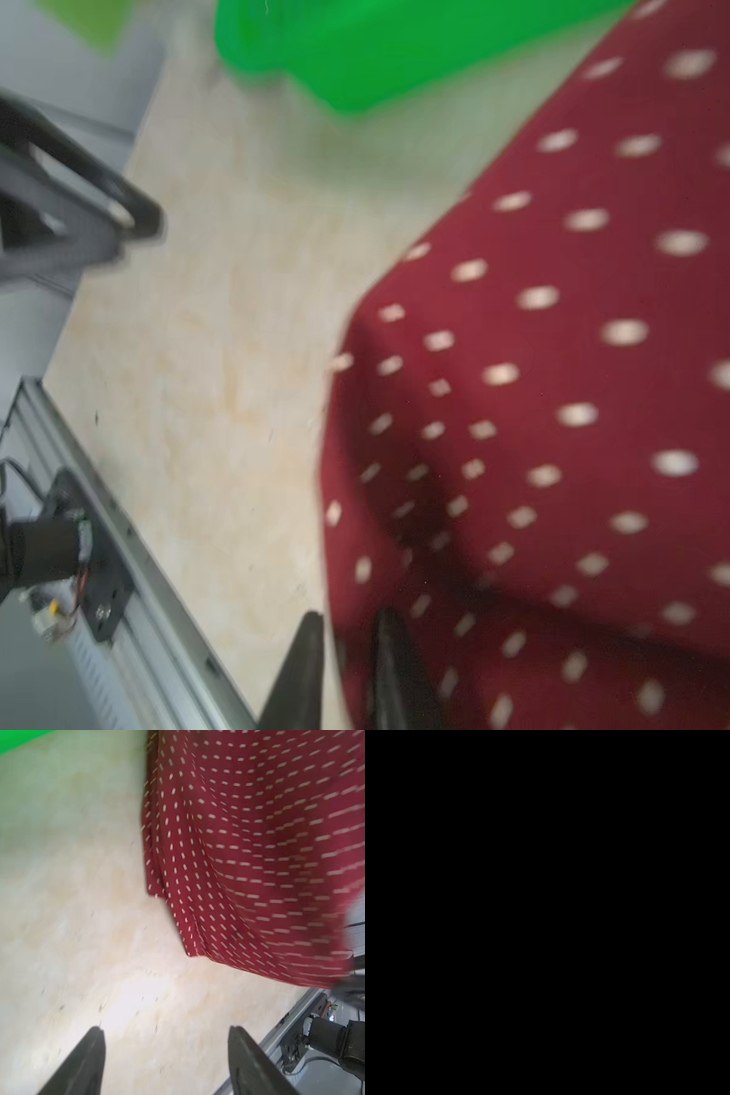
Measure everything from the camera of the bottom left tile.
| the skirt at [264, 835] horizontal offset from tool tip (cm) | 8.5 right |
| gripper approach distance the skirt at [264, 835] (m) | 0.116 |
